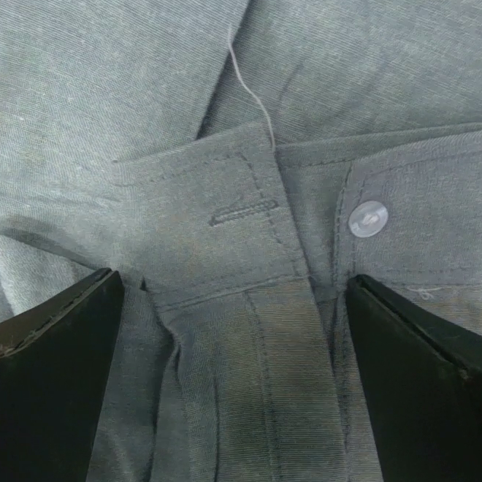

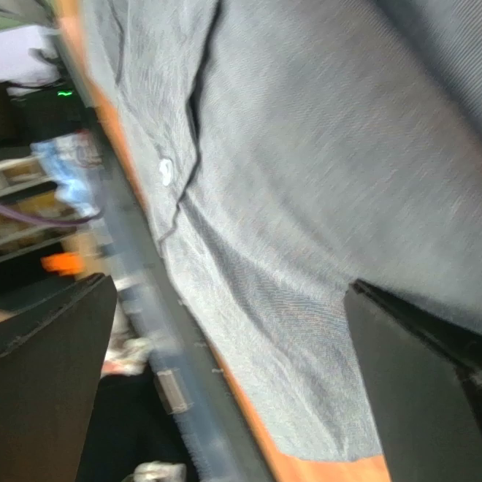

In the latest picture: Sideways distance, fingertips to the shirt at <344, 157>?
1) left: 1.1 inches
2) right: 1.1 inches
2)
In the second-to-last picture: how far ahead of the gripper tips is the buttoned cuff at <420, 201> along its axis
0.4 inches
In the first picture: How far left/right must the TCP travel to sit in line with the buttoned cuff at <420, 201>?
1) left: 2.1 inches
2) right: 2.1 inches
2)
